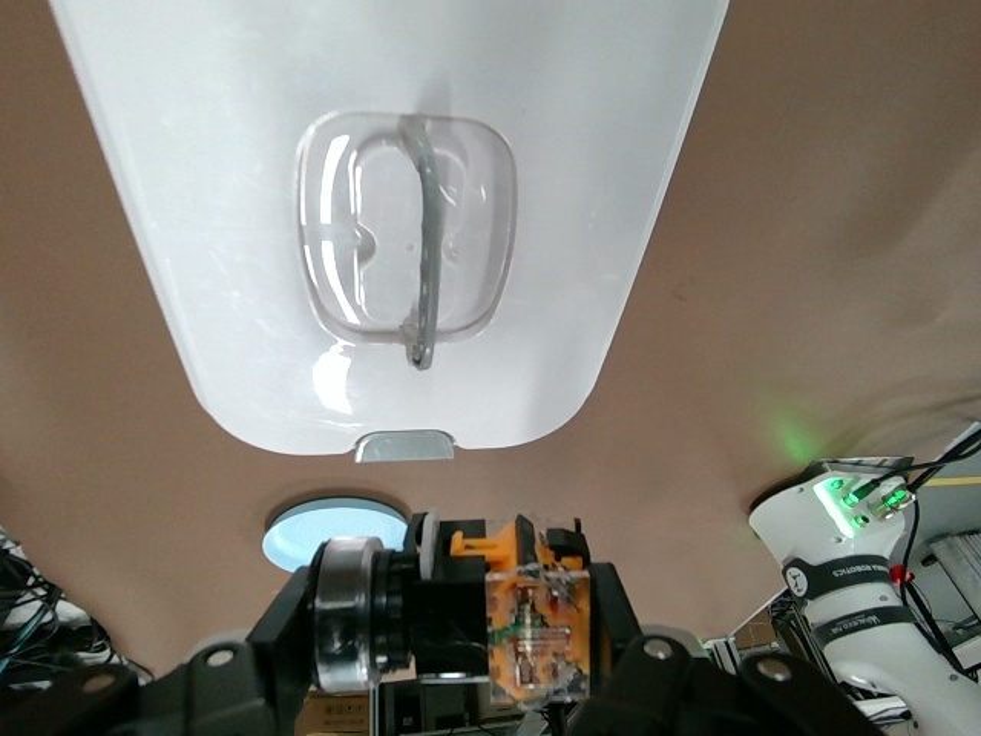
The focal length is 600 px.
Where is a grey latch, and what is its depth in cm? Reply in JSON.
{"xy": [403, 446], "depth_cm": 38.3}
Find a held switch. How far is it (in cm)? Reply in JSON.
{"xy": [514, 606], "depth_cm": 12.8}
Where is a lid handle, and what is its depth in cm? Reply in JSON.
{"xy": [429, 230], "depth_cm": 24.4}
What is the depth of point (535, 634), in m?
0.13
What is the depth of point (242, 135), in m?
0.23
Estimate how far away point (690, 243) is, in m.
0.49
